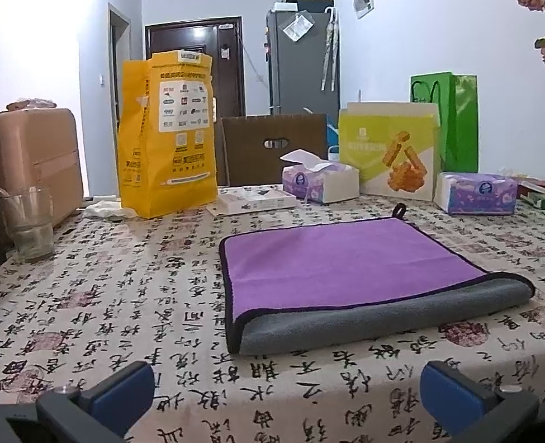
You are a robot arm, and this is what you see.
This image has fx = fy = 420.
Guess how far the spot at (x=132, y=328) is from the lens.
Roughly 36.4 centimetres

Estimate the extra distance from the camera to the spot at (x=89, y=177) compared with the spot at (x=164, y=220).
Roughly 226.4 centimetres

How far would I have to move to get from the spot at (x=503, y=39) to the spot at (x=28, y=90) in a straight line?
Roughly 303.0 centimetres

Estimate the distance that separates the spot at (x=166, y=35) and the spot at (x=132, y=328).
Roughly 521.0 centimetres

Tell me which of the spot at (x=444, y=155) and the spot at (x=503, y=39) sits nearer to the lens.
The spot at (x=444, y=155)

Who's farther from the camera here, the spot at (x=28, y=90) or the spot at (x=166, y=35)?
The spot at (x=166, y=35)

